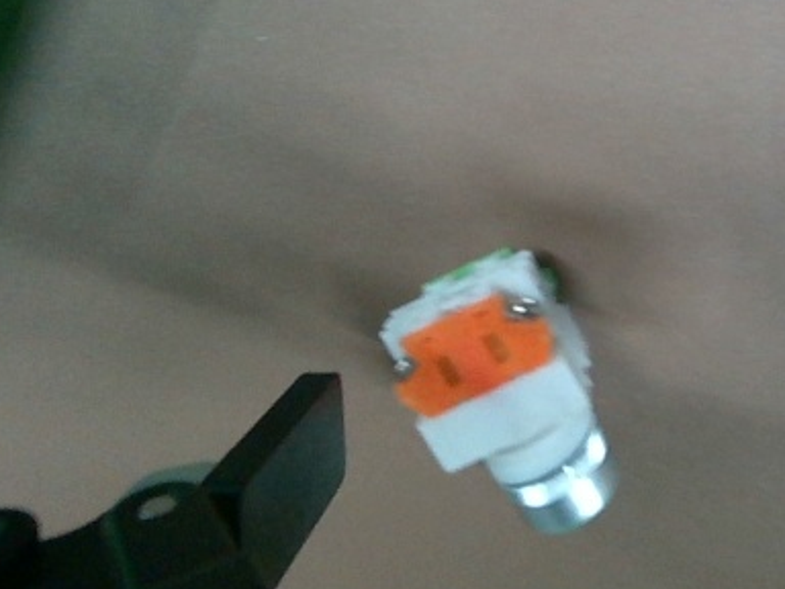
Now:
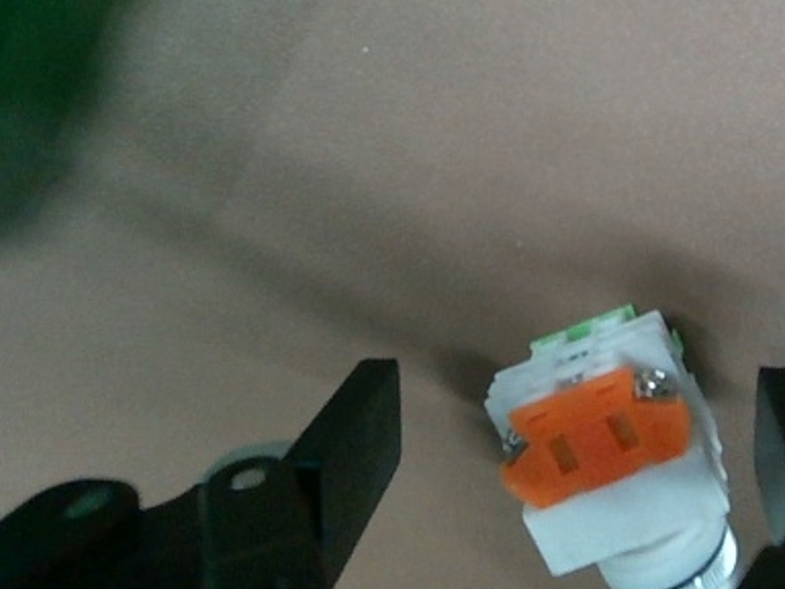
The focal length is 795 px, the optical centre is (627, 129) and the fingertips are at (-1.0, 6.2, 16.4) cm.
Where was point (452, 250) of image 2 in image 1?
[351, 206]
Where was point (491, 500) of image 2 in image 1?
[391, 414]
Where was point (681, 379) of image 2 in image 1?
[548, 304]
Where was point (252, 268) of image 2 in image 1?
[171, 235]
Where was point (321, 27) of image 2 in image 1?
[221, 20]
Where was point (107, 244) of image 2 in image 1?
[34, 221]
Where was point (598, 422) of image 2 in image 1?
[475, 342]
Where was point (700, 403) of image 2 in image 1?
[567, 324]
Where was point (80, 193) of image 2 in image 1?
[6, 176]
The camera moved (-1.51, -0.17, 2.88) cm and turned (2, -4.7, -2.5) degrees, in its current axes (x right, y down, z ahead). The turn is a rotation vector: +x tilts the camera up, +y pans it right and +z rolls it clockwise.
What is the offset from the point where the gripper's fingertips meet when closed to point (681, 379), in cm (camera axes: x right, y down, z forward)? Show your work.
Match in image 1: (548, 304)
Lens distortion: small
With the camera's turn undone = (548, 304) rotated by (-2, 4.7, 2.5) degrees = (605, 330)
Shift in x = 605 - 681 = -76 px
Pixels from centre = 605 - 627 = -22 px
Depth = (focal length * move right - pixels from centre * move ahead) / shift = (795 * (-1.51) - (-22) * 2.88) / (-76) = (-1200.45 - (-63.36)) / (-76) = -1137.09 / (-76) = 15.0 cm
Right of the camera = (x - centre x) * depth / focal length = (681 - 627) * 15.0 / 795 = 1.0 cm
Down from the camera = (y - centre y) * depth / focal length = (379 - 129) * 15.0 / 795 = 4.7 cm
From the fingertips = (right, down, depth) - fingertips = (1.0, 4.7, 15.0) - (-1.0, 6.2, 16.4) = (2.0, -1.5, -1.4) cm
Between the fingers? maybe
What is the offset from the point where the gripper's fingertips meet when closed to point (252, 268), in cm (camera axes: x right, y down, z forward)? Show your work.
Match in image 1: (171, 235)
Lens distortion: small
With the camera's turn undone = (171, 235) rotated by (-2, 4.7, 2.5) degrees = (248, 240)
Shift in y = 240 - 268 = -28 px
Pixels from centre = 240 - 129 = 111 px
Depth = (focal length * move down - pixels from centre * move ahead) / shift = (795 * (-0.17) - 111 * 2.88) / (-28) = (-135.15 - 319.68) / (-28) = -454.83 / (-28) = 16.2 cm
Right of the camera = (x - centre x) * depth / focal length = (252 - 627) * 16.2 / 795 = -7.6 cm
Down from the camera = (y - centre y) * depth / focal length = (268 - 129) * 16.2 / 795 = 2.8 cm
From the fingertips = (right, down, depth) - fingertips = (-7.6, 2.8, 16.2) - (-1.0, 6.2, 16.4) = (-6.6, -3.4, -0.2) cm
Between the fingers? no
